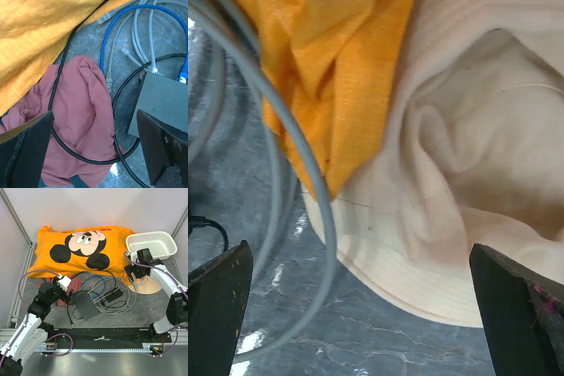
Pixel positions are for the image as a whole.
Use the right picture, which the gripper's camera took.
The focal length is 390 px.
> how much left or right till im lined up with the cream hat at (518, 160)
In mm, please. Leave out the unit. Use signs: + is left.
-96
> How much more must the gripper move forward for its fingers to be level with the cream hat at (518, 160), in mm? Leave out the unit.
93
